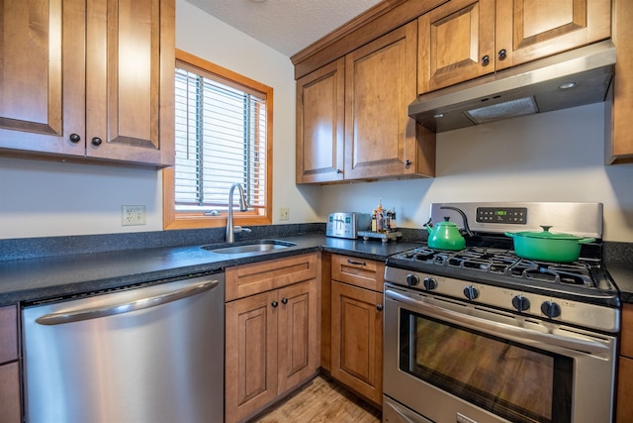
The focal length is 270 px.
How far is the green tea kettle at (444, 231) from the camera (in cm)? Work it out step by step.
Edge pixels: (423, 225), (468, 225)
Actual span: about 25.7 cm
Apparent span = 468 - 423 = 45 px
Depth = focal length * actual span / apparent span = 270 * 25.7 / 45 = 154.2 cm
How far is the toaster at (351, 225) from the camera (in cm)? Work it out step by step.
Edge pixels: (326, 223), (370, 227)
Actual span: about 34.3 cm
Apparent span = sqrt((370 - 326)^2 + (227 - 223)^2) = 44 px
Depth = focal length * actual span / apparent span = 270 * 34.3 / 44 = 210.5 cm
